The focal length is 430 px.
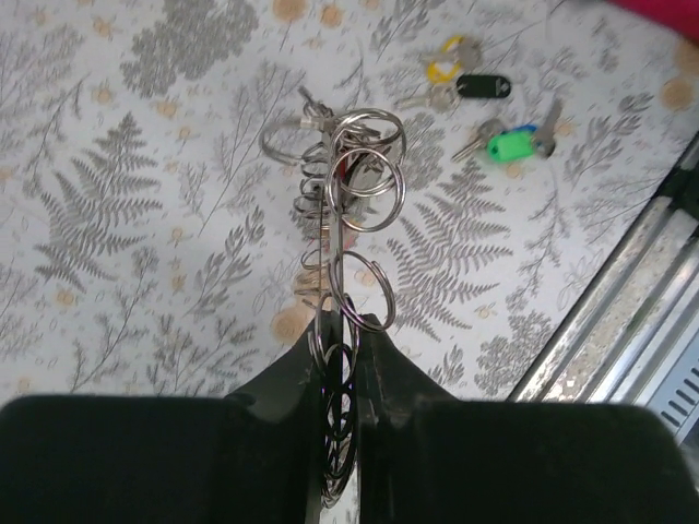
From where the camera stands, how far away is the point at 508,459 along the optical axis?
0.03 meters

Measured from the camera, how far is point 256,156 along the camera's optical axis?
1.191 feet

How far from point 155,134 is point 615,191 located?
39.9cm

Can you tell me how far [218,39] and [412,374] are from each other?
15.08 inches

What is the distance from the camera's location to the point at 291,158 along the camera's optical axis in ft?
1.19

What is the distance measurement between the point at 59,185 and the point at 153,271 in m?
0.11

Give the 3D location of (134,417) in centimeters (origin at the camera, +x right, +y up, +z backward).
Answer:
(-1.7, -1.2, -3.2)

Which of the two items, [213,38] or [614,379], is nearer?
[614,379]

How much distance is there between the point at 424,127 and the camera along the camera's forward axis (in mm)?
365

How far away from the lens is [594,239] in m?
0.36

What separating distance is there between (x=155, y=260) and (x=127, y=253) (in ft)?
0.08

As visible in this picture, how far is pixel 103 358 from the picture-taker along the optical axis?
35.0 cm

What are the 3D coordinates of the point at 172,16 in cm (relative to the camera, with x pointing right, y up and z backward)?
(-16.0, 22.3, -37.3)

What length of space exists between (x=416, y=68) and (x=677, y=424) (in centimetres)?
37.0

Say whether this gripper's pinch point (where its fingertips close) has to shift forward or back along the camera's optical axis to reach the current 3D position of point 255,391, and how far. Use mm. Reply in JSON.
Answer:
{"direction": "back", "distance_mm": 71}

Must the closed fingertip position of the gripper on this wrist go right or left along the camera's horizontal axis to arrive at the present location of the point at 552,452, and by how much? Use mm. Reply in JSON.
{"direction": "right", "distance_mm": 19}

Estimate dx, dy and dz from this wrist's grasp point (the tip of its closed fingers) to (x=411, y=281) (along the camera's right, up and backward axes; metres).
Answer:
(0.053, 0.008, -0.206)

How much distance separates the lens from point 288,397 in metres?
0.07

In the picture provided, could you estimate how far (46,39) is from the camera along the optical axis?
372 millimetres

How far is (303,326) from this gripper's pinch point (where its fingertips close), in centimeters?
20.9

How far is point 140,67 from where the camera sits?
0.37 metres

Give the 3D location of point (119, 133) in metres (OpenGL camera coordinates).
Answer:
(-0.202, 0.116, -0.365)

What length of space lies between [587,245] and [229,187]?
12.09 inches

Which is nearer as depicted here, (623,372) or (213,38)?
(623,372)
